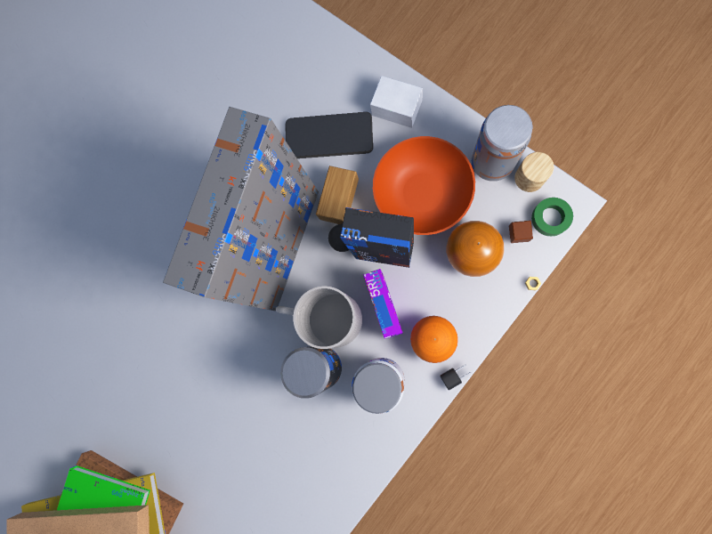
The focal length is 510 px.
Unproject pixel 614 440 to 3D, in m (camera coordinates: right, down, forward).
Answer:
(0.668, 0.450, 1.326)

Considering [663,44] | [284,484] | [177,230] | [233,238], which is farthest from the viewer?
[663,44]

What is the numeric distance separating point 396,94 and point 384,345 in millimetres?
386

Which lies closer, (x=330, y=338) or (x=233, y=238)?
(x=233, y=238)

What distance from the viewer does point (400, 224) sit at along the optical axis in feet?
2.048

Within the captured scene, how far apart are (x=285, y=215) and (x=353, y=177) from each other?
141mm

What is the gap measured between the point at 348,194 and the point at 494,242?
0.228 meters

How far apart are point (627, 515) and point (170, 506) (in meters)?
1.137

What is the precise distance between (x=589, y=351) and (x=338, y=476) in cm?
88.4

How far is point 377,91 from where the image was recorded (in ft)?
2.609

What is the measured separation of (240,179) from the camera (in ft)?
1.781

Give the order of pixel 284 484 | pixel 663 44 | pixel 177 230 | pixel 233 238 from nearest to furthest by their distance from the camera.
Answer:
pixel 233 238 → pixel 284 484 → pixel 177 230 → pixel 663 44

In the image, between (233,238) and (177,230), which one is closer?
(233,238)

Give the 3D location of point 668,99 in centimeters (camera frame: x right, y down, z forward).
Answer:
(87.1, -46.7, 142.9)

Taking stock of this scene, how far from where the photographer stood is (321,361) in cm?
66.8

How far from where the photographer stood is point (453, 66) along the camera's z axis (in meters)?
1.512

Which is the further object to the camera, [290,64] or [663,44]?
[663,44]

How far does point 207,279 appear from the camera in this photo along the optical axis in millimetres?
532

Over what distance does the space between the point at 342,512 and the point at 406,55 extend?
50.06 inches

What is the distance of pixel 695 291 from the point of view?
1353 mm

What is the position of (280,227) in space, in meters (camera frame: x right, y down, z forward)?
(-0.102, -0.054, 0.698)

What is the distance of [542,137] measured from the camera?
1454 mm

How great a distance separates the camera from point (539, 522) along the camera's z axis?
131.9 centimetres
